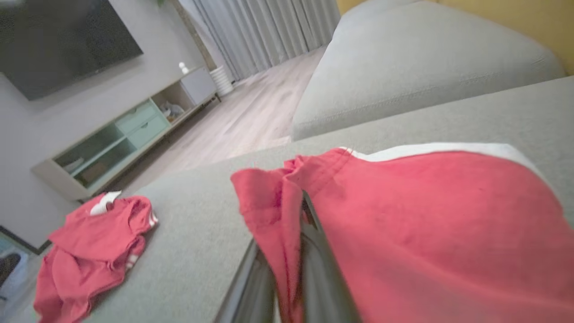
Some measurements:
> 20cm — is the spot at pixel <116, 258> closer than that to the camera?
no
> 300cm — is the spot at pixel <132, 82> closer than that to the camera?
yes
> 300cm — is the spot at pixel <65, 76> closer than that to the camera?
yes
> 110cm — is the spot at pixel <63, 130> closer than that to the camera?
no
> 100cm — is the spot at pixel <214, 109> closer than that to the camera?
no
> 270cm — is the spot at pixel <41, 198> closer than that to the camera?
yes
